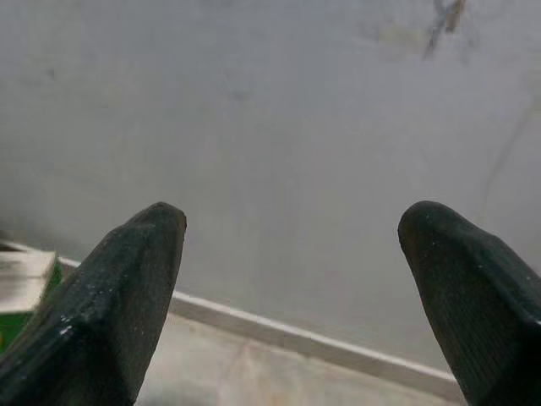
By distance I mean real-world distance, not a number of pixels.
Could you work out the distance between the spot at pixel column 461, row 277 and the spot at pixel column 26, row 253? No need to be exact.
1.07 m
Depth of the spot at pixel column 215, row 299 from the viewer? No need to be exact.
0.94 m
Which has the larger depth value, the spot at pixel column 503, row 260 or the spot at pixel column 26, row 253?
the spot at pixel column 26, row 253
